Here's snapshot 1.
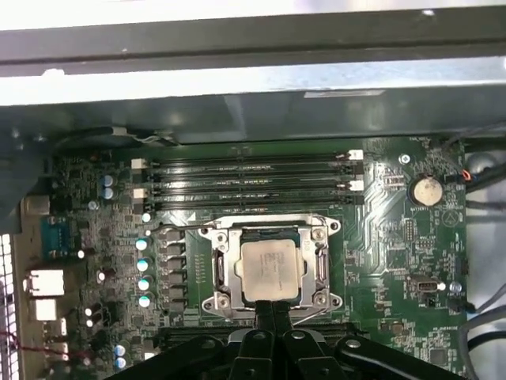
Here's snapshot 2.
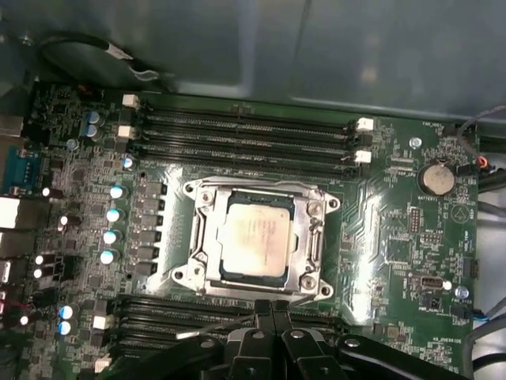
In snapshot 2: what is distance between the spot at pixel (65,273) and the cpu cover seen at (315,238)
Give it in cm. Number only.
15.6
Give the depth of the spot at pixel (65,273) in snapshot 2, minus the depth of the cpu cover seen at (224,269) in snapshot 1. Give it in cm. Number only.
-3.2
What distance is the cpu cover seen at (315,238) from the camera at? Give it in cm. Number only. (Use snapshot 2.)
19.7
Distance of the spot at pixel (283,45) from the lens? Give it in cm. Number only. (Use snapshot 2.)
14.6
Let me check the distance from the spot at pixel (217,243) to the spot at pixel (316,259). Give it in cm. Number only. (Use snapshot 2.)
6.2
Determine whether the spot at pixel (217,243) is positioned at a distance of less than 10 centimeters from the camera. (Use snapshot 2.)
no
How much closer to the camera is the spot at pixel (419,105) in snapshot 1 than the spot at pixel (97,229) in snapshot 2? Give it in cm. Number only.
6.1
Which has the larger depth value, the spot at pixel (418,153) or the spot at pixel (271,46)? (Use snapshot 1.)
spot at pixel (418,153)
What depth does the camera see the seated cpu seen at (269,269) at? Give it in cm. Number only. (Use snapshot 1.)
22.1
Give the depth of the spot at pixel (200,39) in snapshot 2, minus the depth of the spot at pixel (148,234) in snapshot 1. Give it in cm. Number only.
-7.7
